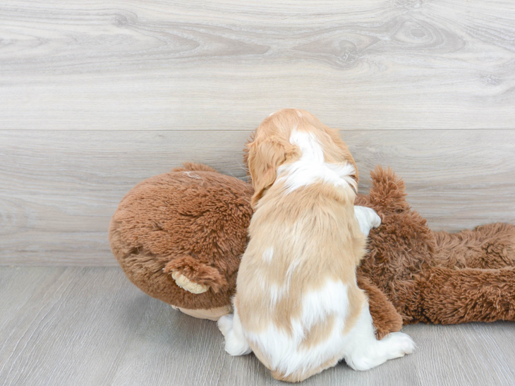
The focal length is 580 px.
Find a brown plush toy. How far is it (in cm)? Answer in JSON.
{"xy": [394, 265], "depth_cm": 70.1}
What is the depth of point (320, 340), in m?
0.578
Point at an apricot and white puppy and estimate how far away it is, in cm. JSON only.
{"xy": [305, 257], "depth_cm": 57.3}
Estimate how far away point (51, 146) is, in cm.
76.4
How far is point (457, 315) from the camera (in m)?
0.676
